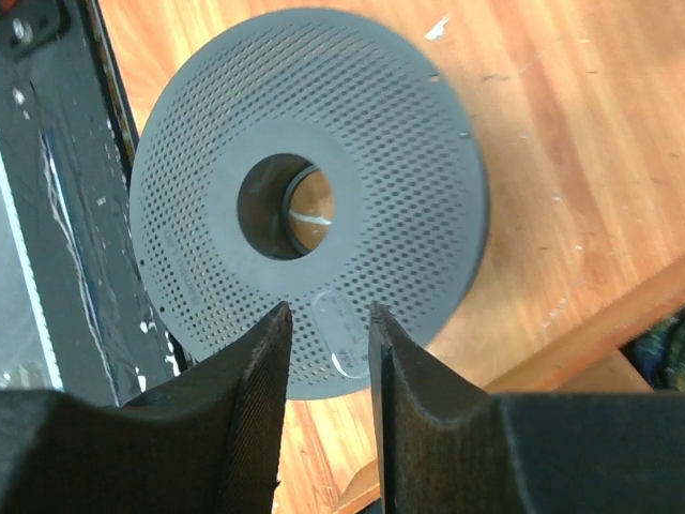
the black perforated plastic spool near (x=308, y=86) horizontal side vs hand	left
forward reach from the gripper tips to the black perforated plastic spool	0.13 m
